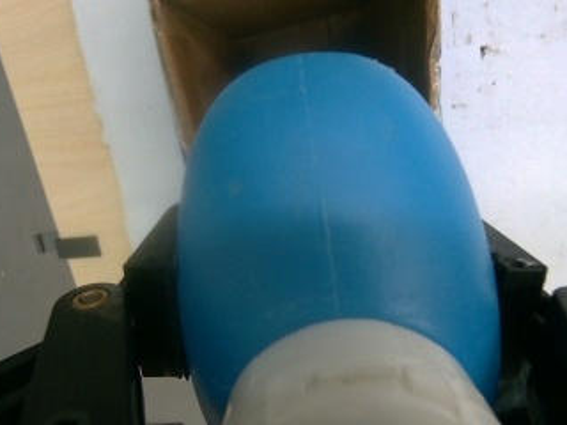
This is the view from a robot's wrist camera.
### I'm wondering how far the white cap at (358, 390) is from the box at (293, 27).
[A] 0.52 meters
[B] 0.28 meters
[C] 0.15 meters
[B] 0.28 meters

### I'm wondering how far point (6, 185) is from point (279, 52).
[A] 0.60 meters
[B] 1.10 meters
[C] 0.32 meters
[B] 1.10 meters

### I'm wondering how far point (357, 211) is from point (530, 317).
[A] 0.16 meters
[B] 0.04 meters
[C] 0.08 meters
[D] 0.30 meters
[B] 0.04 meters

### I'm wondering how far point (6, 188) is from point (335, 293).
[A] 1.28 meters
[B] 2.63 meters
[A] 1.28 meters

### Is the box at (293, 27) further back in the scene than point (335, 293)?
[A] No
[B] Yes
[B] Yes

